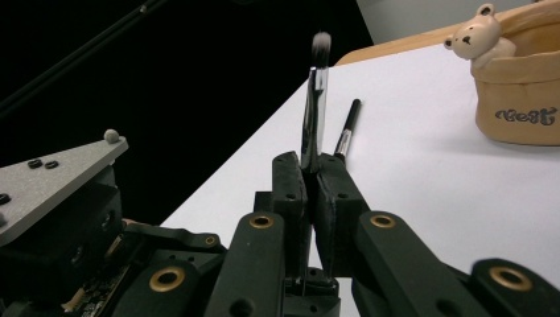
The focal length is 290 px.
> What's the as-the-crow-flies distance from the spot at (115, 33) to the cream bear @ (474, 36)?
111.1 centimetres
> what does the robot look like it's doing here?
It's gripping a brush upright, probably to move it or put it away.
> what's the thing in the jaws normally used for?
It looks like a makeup brush, used for applying or blending cosmetics.
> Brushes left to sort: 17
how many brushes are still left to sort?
17 brushes
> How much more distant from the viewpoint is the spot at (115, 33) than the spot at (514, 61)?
80.4 centimetres
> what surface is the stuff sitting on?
A white tabletop or sheet
